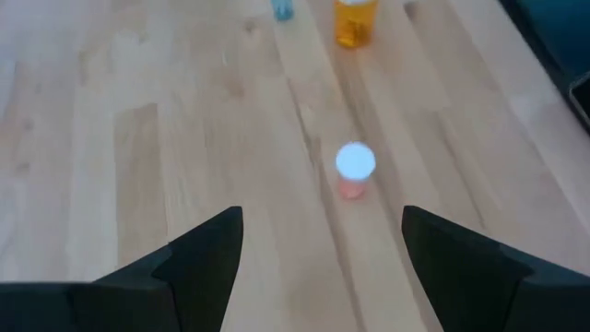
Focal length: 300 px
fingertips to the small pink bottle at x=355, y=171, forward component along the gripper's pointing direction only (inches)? ~3.6 in
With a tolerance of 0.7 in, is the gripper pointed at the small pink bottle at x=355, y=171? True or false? False
